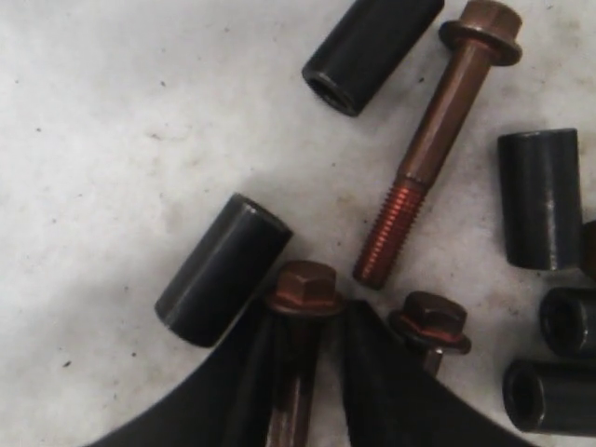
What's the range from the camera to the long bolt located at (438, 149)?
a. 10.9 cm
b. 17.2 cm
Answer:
a.
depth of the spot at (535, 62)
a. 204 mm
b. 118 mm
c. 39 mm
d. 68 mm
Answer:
b.
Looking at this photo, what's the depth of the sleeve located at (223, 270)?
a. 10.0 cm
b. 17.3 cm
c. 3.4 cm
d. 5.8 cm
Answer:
a.
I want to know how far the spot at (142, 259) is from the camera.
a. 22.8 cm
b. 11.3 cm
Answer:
b.
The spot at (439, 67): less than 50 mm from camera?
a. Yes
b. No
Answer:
b.
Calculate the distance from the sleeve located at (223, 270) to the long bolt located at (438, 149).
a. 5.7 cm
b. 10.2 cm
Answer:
a.
